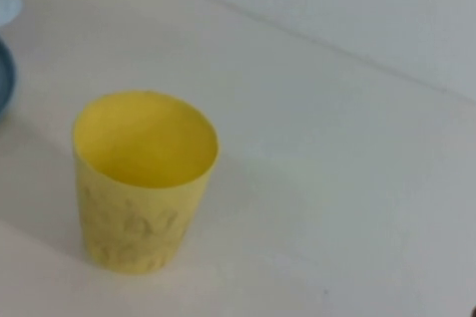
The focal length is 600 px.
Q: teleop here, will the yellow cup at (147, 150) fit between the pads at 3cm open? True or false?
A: false
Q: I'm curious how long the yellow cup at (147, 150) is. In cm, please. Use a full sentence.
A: Judging from the image, the yellow cup at (147, 150) is about 10.4cm long.
